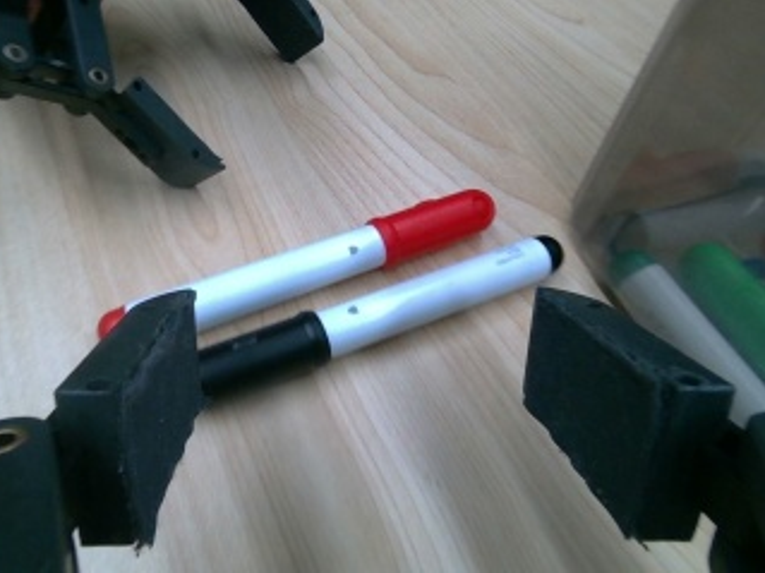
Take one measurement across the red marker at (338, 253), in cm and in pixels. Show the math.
True size ≈ 1.3 cm
Opposite edges: (333, 238), (346, 276)
Apparent size = √((346 - 333)² + (276 - 238)²) = 40 px
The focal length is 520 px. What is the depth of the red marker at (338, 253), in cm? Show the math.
Depth = focal length · true size / apparent size = 520 · 1.3 / 40 = 16.9 cm
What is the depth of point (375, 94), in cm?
23.2
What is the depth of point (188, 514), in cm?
13.4
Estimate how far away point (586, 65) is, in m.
0.255
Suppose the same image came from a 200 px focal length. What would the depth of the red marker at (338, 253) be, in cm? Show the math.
Depth = focal length · true size / apparent size = 200 · 1.3 / 40 = 6.5 cm
